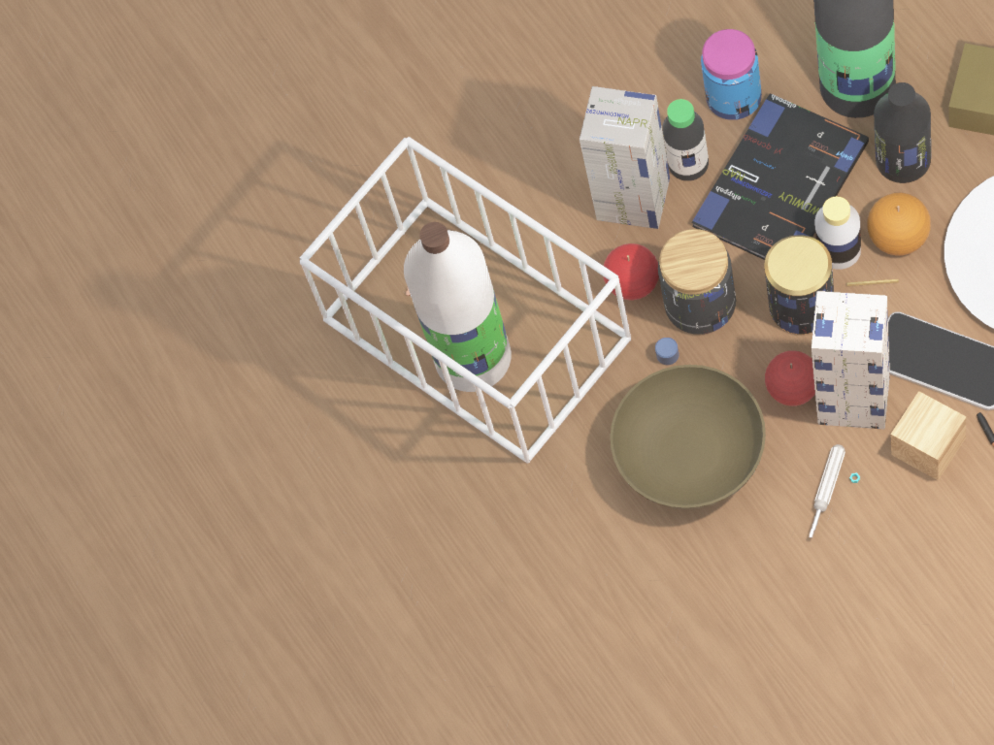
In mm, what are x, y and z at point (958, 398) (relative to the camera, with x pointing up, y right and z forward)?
(-28, 510, 3570)

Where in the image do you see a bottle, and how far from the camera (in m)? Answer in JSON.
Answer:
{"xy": [902, 134], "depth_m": 3.593}

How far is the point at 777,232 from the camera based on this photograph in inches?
144.69

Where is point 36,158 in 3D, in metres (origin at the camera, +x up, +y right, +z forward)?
(0.255, -0.549, 3.850)

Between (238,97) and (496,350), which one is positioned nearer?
(496,350)

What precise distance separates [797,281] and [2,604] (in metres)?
0.957

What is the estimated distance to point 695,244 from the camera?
356.4 cm

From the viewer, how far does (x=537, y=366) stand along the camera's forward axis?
3.657 m

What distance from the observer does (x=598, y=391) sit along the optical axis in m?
3.634

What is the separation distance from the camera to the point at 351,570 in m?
3.583

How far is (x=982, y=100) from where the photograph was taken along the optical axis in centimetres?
366.9

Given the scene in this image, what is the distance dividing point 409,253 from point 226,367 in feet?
1.133

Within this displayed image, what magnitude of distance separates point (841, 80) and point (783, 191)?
14.2 cm

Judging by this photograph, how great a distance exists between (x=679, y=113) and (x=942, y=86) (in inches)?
13.14

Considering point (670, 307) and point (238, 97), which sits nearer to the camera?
point (670, 307)

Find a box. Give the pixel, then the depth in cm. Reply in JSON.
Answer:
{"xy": [850, 359], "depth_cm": 341.2}

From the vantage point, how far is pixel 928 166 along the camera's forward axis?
12.109 feet

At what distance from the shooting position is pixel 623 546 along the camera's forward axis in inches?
139.93
